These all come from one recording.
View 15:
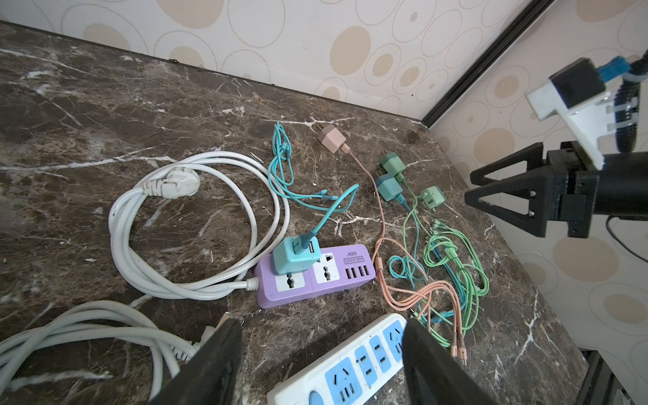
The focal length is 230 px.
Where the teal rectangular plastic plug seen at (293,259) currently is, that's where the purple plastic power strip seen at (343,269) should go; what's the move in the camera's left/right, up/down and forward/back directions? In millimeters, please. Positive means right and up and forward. (-56, 29, -74)
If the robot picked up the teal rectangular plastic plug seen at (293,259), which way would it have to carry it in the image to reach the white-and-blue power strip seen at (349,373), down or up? down
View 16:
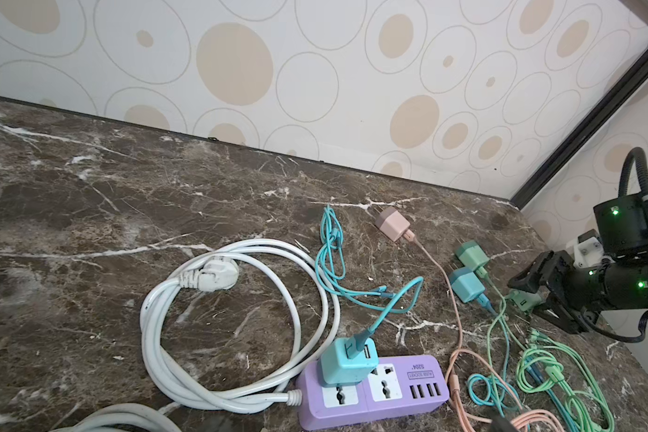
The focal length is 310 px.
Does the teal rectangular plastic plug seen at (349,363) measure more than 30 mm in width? Yep.
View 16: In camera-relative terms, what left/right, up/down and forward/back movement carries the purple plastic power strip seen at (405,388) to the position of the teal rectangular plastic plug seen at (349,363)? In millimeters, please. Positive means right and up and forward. (-56, 43, -60)
